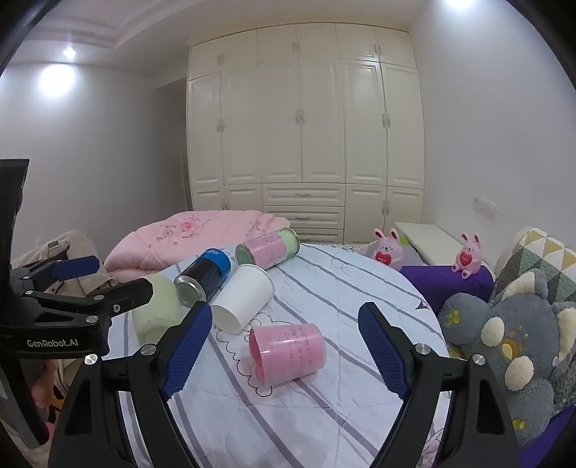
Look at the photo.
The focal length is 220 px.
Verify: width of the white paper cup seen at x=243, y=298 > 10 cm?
No.
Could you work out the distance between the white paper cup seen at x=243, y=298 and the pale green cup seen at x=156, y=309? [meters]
Straight line: 0.11 m.
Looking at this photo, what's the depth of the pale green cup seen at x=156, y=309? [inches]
Around 9 in.
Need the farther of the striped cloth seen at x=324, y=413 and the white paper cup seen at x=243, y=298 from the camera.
I'd go with the white paper cup.
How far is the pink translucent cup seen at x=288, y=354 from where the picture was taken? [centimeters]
The depth is 19 cm.
